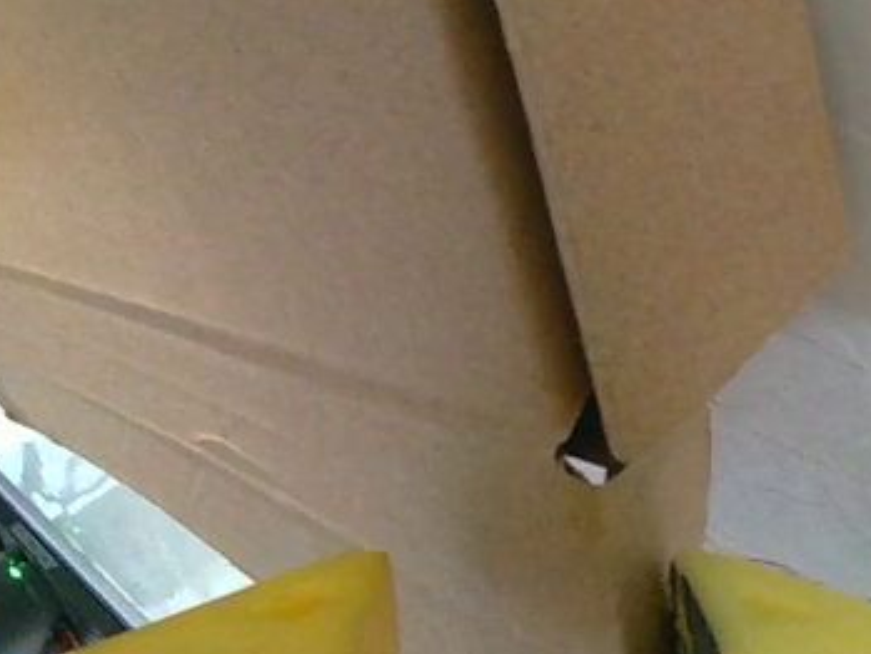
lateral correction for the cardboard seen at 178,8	Left
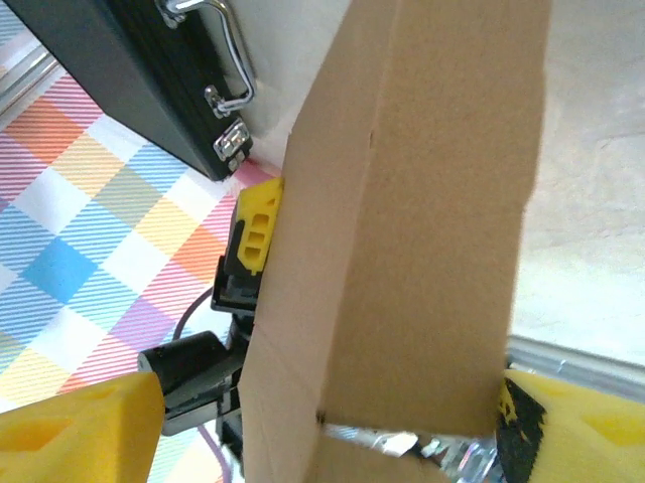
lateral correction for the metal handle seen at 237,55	Left
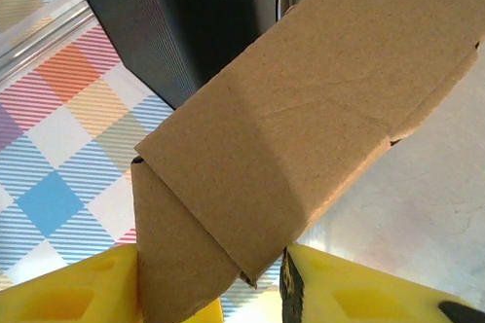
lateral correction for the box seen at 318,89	Right
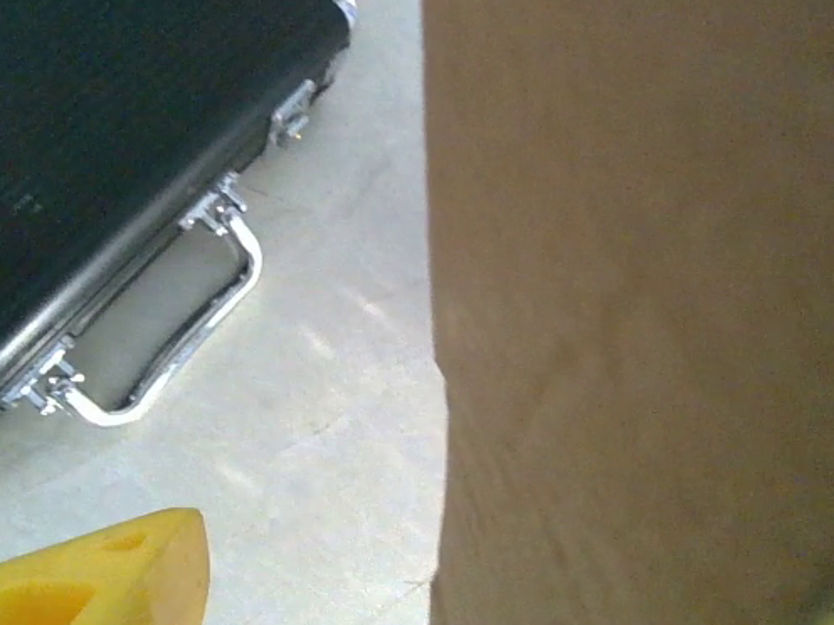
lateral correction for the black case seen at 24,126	Left
